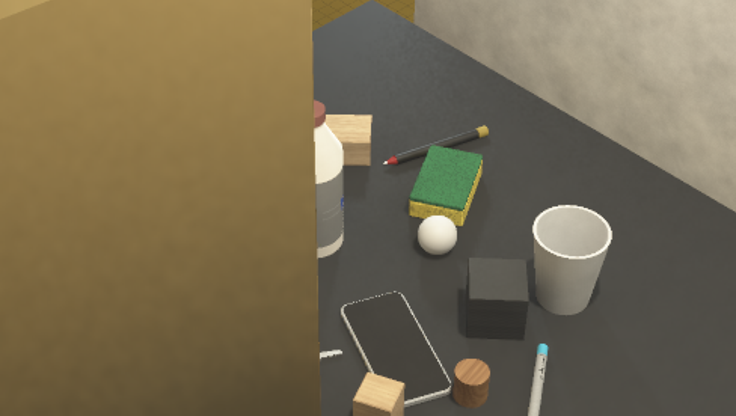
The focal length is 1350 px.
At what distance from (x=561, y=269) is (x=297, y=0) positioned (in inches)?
21.00

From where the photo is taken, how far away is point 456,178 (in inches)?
60.13

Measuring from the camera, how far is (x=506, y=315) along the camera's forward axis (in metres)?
1.364

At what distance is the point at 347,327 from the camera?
54.89 inches

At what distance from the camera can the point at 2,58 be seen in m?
0.797

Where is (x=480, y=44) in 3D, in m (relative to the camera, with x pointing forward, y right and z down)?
(1.875, 0.155, -0.226)

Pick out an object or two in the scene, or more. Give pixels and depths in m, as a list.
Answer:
- marker (442, 143): 1.601 m
- cylinder (471, 383): 1.301 m
- block (377, 407): 1.258 m

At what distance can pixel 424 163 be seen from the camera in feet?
5.072

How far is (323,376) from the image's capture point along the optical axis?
4.429 feet

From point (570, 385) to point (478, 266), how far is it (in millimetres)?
150

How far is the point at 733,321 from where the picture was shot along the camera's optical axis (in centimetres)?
141.1

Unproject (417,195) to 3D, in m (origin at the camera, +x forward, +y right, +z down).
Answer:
(1.506, 0.054, -0.014)

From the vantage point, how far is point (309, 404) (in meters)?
1.223
